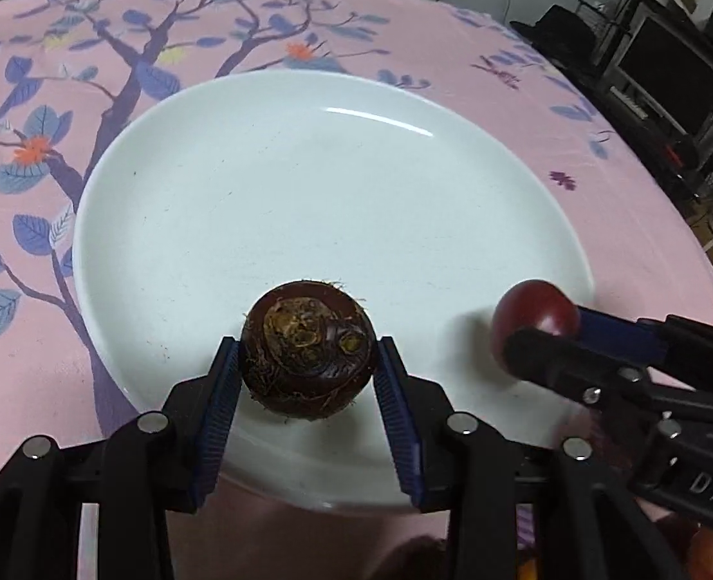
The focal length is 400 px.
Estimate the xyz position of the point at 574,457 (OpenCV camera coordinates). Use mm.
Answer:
(48, 37, 71)

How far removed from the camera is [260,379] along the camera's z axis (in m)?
0.11

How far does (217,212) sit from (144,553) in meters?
0.17

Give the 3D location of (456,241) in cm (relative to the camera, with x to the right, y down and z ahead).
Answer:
(5.8, -2.7, 22.2)

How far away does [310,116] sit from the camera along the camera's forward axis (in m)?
0.23

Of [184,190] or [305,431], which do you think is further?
[184,190]

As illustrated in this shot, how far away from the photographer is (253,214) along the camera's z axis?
0.626ft

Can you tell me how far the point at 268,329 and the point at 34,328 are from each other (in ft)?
0.37

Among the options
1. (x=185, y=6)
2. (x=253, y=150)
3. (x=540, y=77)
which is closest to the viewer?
(x=253, y=150)

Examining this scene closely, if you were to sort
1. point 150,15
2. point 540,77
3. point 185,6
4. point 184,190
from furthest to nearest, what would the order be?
point 540,77, point 185,6, point 150,15, point 184,190

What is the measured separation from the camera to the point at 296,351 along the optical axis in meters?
0.11

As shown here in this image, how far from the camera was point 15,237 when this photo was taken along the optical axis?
141mm

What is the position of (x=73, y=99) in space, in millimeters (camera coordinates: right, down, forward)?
(-190, -127, 194)

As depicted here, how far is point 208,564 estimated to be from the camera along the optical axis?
0.356ft

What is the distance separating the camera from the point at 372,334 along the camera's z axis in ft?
0.39

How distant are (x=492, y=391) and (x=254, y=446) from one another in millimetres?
107

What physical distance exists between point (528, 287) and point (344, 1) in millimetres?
461

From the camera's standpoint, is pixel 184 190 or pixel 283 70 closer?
pixel 184 190

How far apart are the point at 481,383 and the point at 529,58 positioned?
0.53 m

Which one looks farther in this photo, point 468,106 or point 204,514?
point 468,106

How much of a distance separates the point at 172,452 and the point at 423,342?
12.9 centimetres

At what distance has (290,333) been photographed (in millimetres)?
109

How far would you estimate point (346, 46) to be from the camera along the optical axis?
0.33 m
